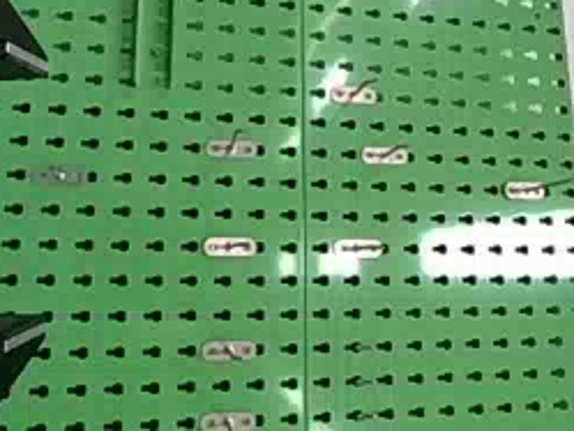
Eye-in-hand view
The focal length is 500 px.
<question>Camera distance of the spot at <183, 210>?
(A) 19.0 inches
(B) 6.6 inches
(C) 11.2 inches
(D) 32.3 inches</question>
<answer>(D) 32.3 inches</answer>
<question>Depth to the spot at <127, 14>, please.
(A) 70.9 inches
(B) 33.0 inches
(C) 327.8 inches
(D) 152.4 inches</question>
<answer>(B) 33.0 inches</answer>
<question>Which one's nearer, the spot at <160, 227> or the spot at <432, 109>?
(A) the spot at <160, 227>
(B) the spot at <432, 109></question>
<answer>(A) the spot at <160, 227></answer>
